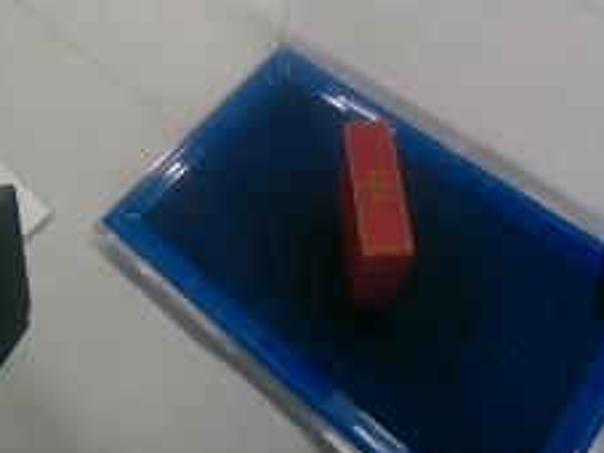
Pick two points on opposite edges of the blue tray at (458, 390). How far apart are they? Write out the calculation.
True span ≈ 13.2 cm
Edge pixels: (204, 121), (586, 448)
Span in the image = sqrt((586 - 204)^2 + (448 - 121)^2) = 503 px
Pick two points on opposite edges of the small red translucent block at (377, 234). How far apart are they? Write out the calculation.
True span ≈ 4.4 cm
Edge pixels: (363, 124), (386, 303)
Span in the image = sqrt((386 - 363)^2 + (303 - 124)^2) = 180 px
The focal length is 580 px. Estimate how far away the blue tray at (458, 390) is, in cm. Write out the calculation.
Depth = focal length * true span / span in the image = 580 * 13.2 / 503 = 15.2 cm
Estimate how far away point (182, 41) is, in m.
0.22
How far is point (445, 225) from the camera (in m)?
0.16
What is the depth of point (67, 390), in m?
0.16
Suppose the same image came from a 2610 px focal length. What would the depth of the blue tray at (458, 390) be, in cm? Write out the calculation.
Depth = focal length * true span / span in the image = 2610 * 13.2 / 503 = 68.5 cm
